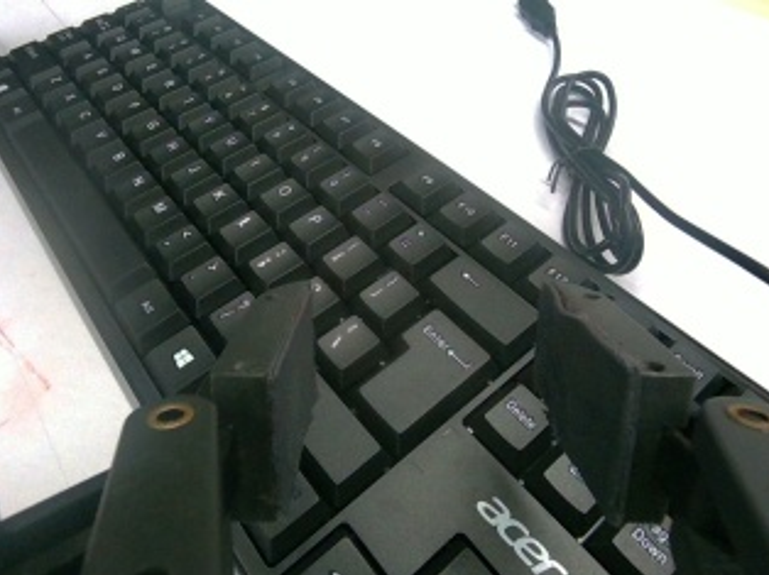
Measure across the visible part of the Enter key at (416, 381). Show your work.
Physical span ≈ 3.4 cm
Edges: (373, 419), (468, 338)
Span in pixels = √((468 − 373)² + (419 − 338)²) = 125 px
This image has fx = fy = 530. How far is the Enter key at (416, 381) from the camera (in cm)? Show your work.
Depth = focal length × physical span / span in pixels = 530 × 3.4 / 125 = 14.4 cm
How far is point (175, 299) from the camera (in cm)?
16.9
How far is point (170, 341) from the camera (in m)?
0.153
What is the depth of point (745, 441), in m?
0.061
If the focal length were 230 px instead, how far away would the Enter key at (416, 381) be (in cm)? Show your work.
Depth = focal length × physical span / span in pixels = 230 × 3.4 / 125 = 6.3 cm
